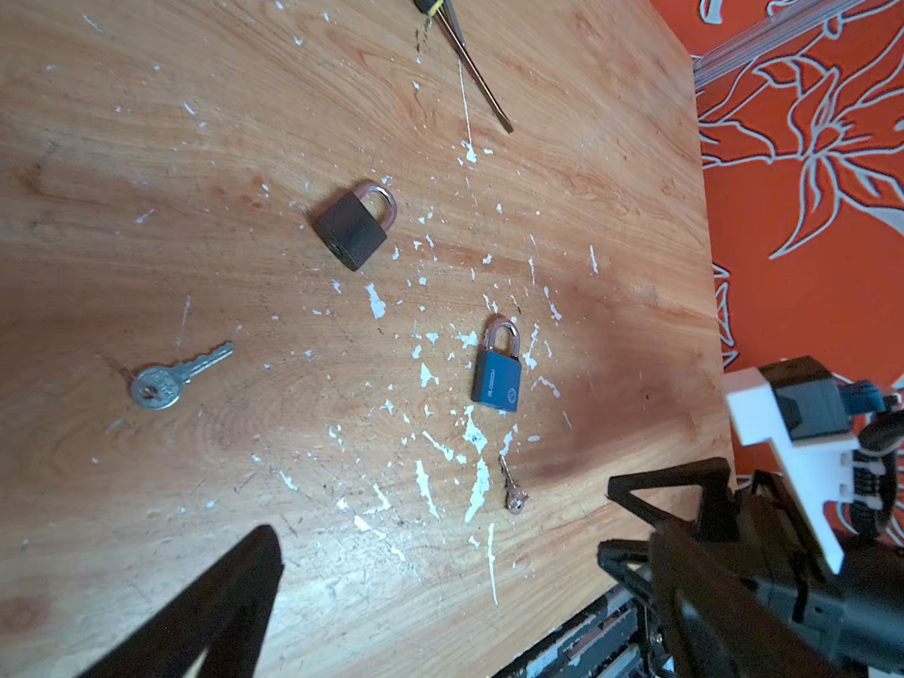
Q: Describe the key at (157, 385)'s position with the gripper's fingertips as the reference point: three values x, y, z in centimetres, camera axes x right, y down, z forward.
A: (-12.7, -2.8, 6.5)
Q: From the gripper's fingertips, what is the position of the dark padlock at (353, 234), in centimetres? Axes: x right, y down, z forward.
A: (-5.9, -9.8, 11.6)
